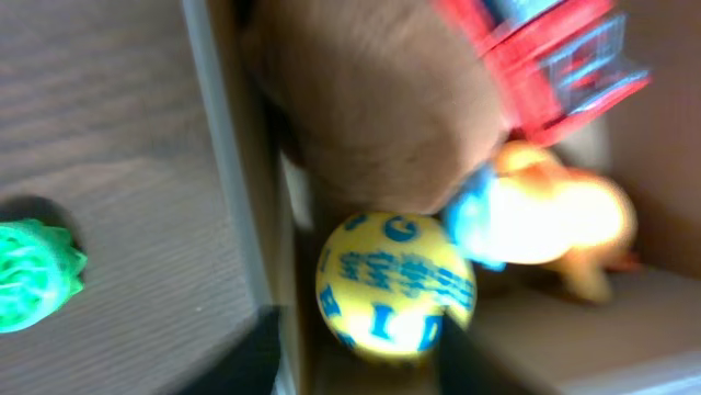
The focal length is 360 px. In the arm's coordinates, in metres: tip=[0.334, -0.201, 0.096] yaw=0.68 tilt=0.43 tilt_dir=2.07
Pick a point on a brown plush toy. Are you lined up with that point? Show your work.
Brown plush toy: at (366, 67)
Where the gripper would land: (343, 291)
Error right in the picture ~ 0.006 m
Error up in the picture ~ 0.072 m
Picture right, in the arm's axes = (cos(yaw), sin(yaw)) = (cos(0.68), sin(0.68)) = (0.778, 0.629)
Picture up, in the arm's axes = (-sin(yaw), cos(yaw)) = (-0.629, 0.778)
Move = error right * picture right + error up * picture up = 0.006 * (0.778, 0.629) + 0.072 * (-0.629, 0.778) = (-0.041, 0.060) m
Goal = tip + move = (0.334, -0.201) + (-0.041, 0.060) = (0.293, -0.141) m
Length of the move = sqrt((-0.041)**2 + 0.060**2) = 0.073 m
Lined up (within 0.02 m)? 0.073 >= 0.02, so no
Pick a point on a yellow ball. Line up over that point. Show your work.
Yellow ball: at (395, 278)
Where the gripper would land: (343, 291)
Error right in the picture ~ 0.018 m
Error up in the picture ~ 0.006 m
Picture right, in the arm's axes = (cos(yaw), sin(yaw)) = (cos(0.68), sin(0.68)) = (0.778, 0.629)
Picture up, in the arm's axes = (-sin(yaw), cos(yaw)) = (-0.629, 0.778)
Move = error right * picture right + error up * picture up = 0.018 * (0.778, 0.629) + 0.006 * (-0.629, 0.778) = (0.010, 0.016) m
Goal = tip + move = (0.334, -0.201) + (0.010, 0.016) = (0.344, -0.185) m
Length of the move = sqrt(0.010**2 + 0.016**2) = 0.019 m
Lined up already (within 0.02 m)? 0.019 < 0.02, so yes
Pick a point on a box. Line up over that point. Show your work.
Box: at (621, 347)
Where the gripper would land: (343, 291)
Error right in the picture ~ 0.099 m
Error up in the picture ~ -0.019 m
Picture right, in the arm's axes = (cos(yaw), sin(yaw)) = (cos(0.68), sin(0.68)) = (0.778, 0.629)
Picture up, in the arm's axes = (-sin(yaw), cos(yaw)) = (-0.629, 0.778)
Move = error right * picture right + error up * picture up = 0.099 * (0.778, 0.629) + (-0.019) * (-0.629, 0.778) = (0.089, 0.047) m
Goal = tip + move = (0.334, -0.201) + (0.089, 0.047) = (0.423, -0.154) m
Length of the move = sqrt(0.089**2 + 0.047**2) = 0.101 m
Lined up already (within 0.02 m)? 0.101 >= 0.02, so no
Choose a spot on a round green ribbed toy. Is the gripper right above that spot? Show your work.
Round green ribbed toy: at (42, 263)
Where the gripper would land: (343, 291)
Error right in the picture ~ -0.137 m
Error up in the picture ~ -0.001 m
Picture right, in the arm's axes = (cos(yaw), sin(yaw)) = (cos(0.68), sin(0.68)) = (0.778, 0.629)
Picture up, in the arm's axes = (-sin(yaw), cos(yaw)) = (-0.629, 0.778)
Move = error right * picture right + error up * picture up = -0.137 * (0.778, 0.629) + (-0.001) * (-0.629, 0.778) = (-0.106, -0.087) m
Goal = tip + move = (0.334, -0.201) + (-0.106, -0.087) = (0.228, -0.288) m
Length of the move = sqrt((-0.106)**2 + (-0.087)**2) = 0.137 m
Lined up (within 0.02 m)? 0.137 >= 0.02, so no
